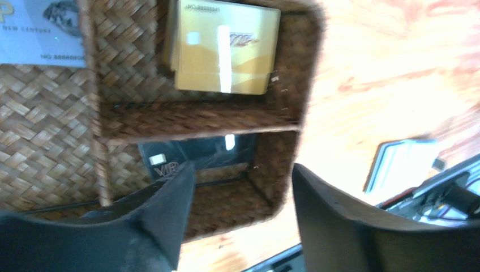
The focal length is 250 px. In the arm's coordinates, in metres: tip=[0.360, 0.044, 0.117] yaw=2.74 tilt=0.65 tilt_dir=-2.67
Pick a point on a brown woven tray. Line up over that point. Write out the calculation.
Brown woven tray: pixel (78, 113)
Where the gripper would land: (193, 114)
Error right in the picture ~ -0.094 m
Error up in the picture ~ 0.013 m
Picture right, in the arm's axes = (cos(yaw), sin(yaw)) = (cos(2.74), sin(2.74)) = (-0.920, 0.391)
Picture up, in the arm's axes = (-sin(yaw), cos(yaw)) = (-0.391, -0.920)
Move = error right * picture right + error up * picture up = -0.094 * (-0.920, 0.391) + 0.013 * (-0.391, -0.920) = (0.081, -0.049) m
Target = tip + move = (0.360, 0.044) + (0.081, -0.049) = (0.441, -0.005) m
Length of the move = sqrt(0.081**2 + (-0.049)**2) = 0.095 m
Lined up already (within 0.02 m)? 0.095 >= 0.02, so no
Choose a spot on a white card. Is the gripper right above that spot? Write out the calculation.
White card: pixel (41, 36)
Where the gripper would land: (193, 114)
Error right in the picture ~ -0.102 m
Error up in the picture ~ 0.071 m
Picture right, in the arm's axes = (cos(yaw), sin(yaw)) = (cos(2.74), sin(2.74)) = (-0.920, 0.391)
Picture up, in the arm's axes = (-sin(yaw), cos(yaw)) = (-0.391, -0.920)
Move = error right * picture right + error up * picture up = -0.102 * (-0.920, 0.391) + 0.071 * (-0.391, -0.920) = (0.066, -0.105) m
Target = tip + move = (0.360, 0.044) + (0.066, -0.105) = (0.426, -0.061) m
Length of the move = sqrt(0.066**2 + (-0.105)**2) = 0.124 m
Lined up (within 0.02 m)? 0.124 >= 0.02, so no
